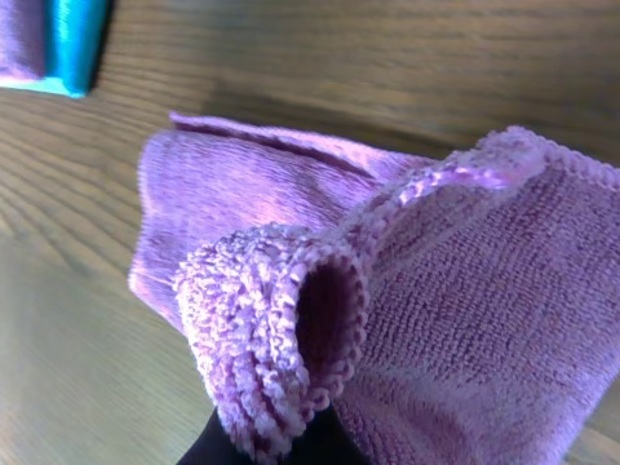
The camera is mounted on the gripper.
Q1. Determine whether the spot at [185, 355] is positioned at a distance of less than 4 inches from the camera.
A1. No

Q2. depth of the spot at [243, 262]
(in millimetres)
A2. Approximately 79 millimetres

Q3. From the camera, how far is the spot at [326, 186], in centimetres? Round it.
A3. Approximately 17 centimetres

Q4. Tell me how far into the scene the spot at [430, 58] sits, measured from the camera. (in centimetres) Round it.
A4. Approximately 16 centimetres

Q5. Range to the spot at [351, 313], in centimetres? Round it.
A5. Approximately 8 centimetres

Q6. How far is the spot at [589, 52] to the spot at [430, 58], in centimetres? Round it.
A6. Approximately 5 centimetres

